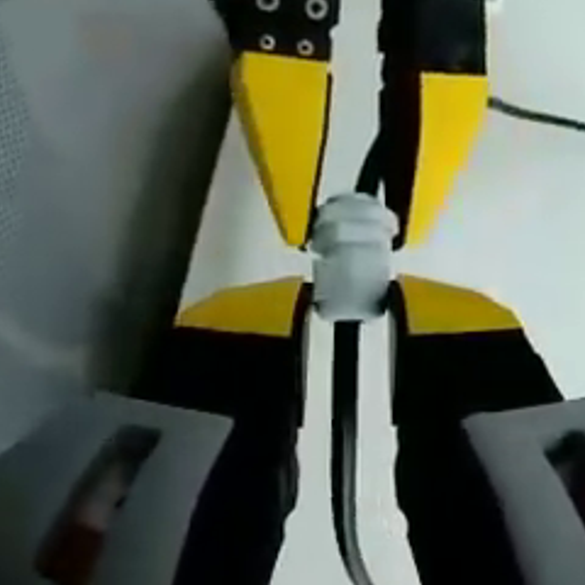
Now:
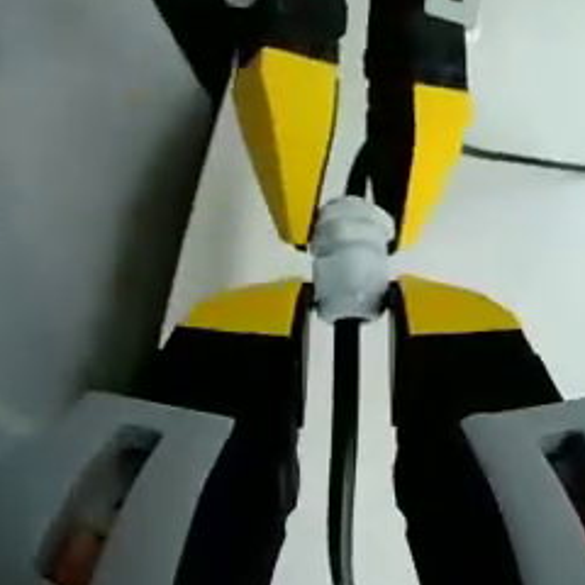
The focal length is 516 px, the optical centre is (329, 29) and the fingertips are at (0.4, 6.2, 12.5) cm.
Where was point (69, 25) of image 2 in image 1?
out of view
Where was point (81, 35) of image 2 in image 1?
out of view
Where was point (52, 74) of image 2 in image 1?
[71, 22]
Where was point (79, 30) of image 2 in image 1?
out of view
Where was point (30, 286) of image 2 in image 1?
[56, 234]
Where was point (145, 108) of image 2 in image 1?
[167, 52]
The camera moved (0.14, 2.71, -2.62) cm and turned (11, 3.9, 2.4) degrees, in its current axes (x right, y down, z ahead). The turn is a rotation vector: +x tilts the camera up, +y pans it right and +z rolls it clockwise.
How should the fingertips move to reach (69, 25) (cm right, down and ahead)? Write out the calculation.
Match in image 1: out of view, so can't triangulate
Depth by eye ≈ 27.6 cm
Right of the camera ≈ -15.3 cm
Down from the camera ≈ -0.2 cm
Offset = (right, down, depth) − fingertips = (-15.3, -0.2, 27.6) − (0.4, 6.2, 12.5) = (-15.7, -6.4, 15.1) cm
If I closed now, would that point be between the fingertips? no
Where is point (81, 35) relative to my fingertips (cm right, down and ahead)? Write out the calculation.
Match in image 1: out of view, so can't triangulate
Depth by eye ≈ 28.5 cm
Right of the camera ≈ -14.9 cm
Down from the camera ≈ 0.3 cm
Offset = (right, down, depth) − fingertips = (-14.9, 0.3, 28.5) − (0.4, 6.2, 12.5) = (-15.3, -5.9, 16.0) cm
If I closed now, would that point be between the fingertips? no
